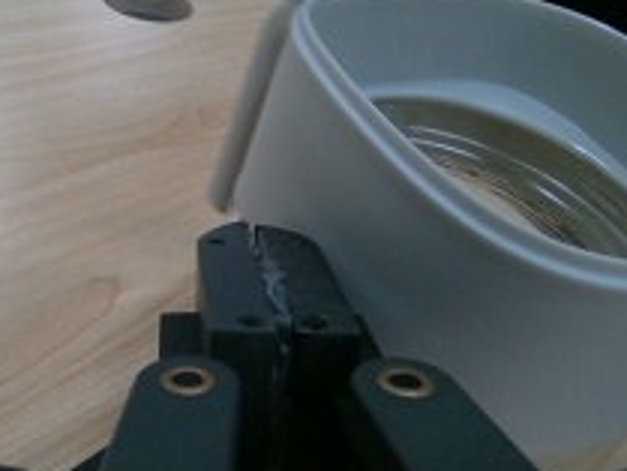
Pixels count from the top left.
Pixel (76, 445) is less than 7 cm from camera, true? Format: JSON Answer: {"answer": false}
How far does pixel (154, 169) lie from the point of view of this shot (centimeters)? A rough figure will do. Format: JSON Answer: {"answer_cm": 23}
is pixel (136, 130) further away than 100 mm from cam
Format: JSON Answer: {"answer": true}
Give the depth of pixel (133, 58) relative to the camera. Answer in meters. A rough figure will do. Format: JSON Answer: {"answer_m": 0.29}
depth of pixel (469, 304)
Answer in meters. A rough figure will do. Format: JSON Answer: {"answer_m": 0.09}
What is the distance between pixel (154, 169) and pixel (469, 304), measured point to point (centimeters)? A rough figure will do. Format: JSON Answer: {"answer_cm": 16}
